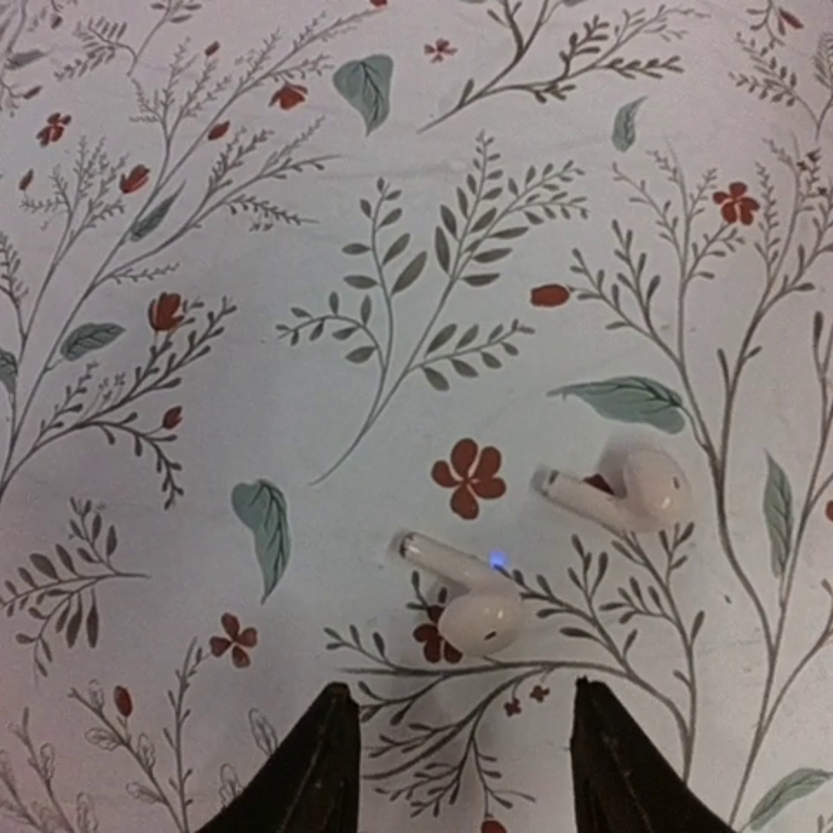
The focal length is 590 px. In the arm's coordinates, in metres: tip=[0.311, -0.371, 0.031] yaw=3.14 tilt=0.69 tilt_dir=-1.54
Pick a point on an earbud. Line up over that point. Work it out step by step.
Earbud: pixel (479, 623)
Spot straight below the gripper: (471, 676)
Offset right in the image ≈ 0.002 m
Offset up in the image ≈ 0.013 m
Image right, in the arm's axes = (cos(yaw), sin(yaw)) = (cos(3.14), sin(3.14)) = (-1.000, 0.002)
Image up, in the arm's axes = (-sin(yaw), cos(yaw)) = (-0.002, -1.000)
Move = offset right × image right + offset up × image up = 0.002 × (-1.000, 0.002) + 0.013 × (-0.002, -1.000) = (-0.002, -0.013) m
New position = tip + move = (0.311, -0.371) + (-0.002, -0.013) = (0.309, -0.384) m
Length of the move = √((-0.002)² + (-0.013)²) = 0.013 m
Already lined up (within 0.02 m)? 0.013 < 0.02, so yes
